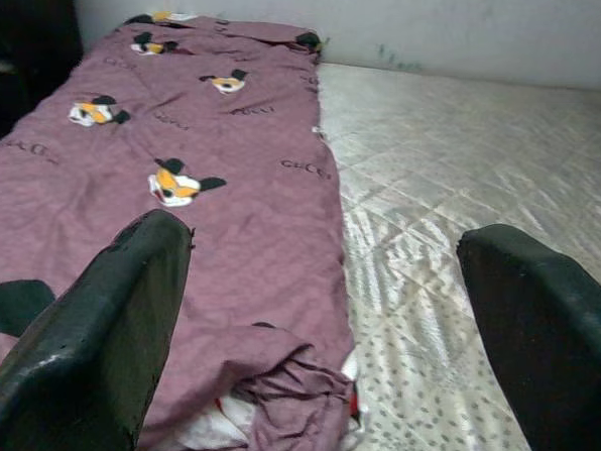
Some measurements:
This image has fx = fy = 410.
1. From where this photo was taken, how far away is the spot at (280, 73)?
1110 mm
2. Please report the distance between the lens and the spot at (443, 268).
647 mm
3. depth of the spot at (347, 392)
396 mm
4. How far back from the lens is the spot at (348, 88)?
1200 mm
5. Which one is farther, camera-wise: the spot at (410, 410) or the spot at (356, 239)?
The spot at (356, 239)
